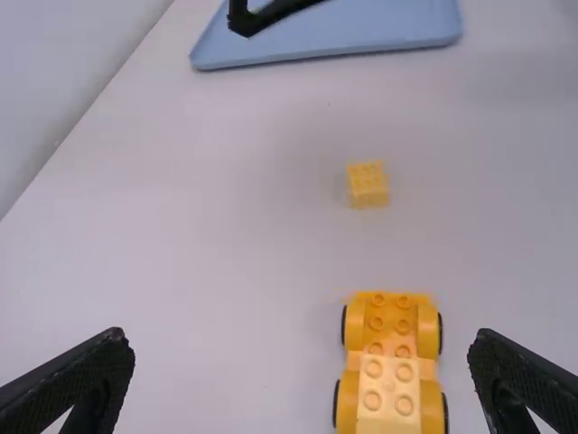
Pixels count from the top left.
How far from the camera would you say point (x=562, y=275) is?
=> 9.4 inches.
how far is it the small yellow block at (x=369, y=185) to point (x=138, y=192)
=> 9.6 inches.
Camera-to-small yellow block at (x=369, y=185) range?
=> 11.5 inches.
